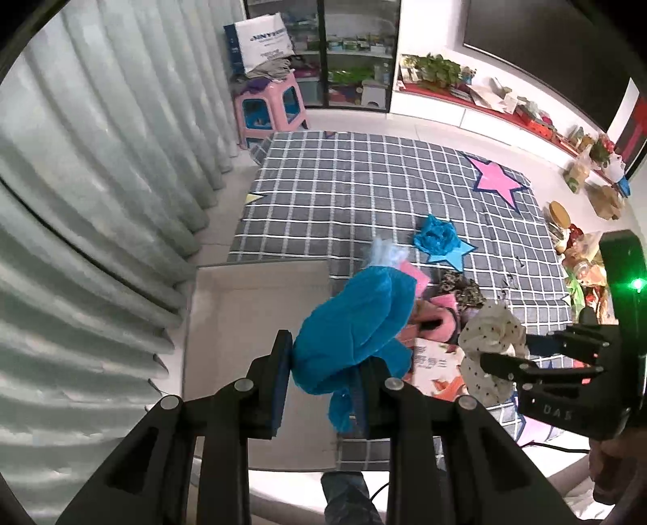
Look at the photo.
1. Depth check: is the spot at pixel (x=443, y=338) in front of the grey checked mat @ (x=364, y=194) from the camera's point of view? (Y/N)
Y
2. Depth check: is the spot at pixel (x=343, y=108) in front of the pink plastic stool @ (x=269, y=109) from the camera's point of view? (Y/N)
N
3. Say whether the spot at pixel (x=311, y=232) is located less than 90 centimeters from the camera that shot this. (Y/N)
Y
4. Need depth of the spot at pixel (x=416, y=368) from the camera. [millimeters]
310 millimeters
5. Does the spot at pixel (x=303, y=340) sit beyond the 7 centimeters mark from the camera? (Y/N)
Y
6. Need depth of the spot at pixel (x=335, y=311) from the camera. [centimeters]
11.1 centimeters
